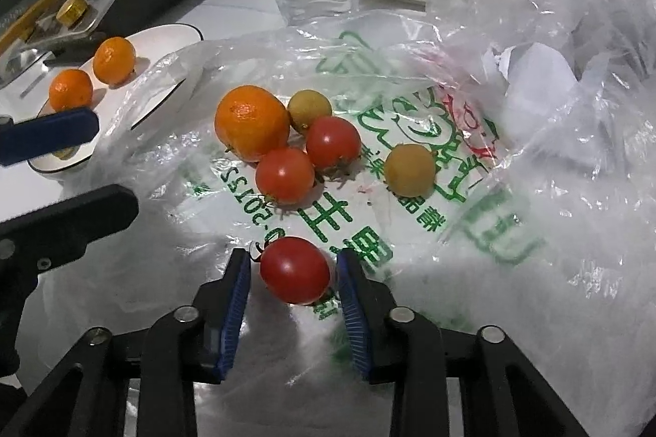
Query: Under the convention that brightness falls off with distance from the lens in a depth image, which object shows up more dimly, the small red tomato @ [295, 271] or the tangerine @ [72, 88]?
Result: the tangerine
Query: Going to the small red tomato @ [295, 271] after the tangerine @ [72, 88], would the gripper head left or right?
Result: right
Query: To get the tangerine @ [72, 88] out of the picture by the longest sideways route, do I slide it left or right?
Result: right
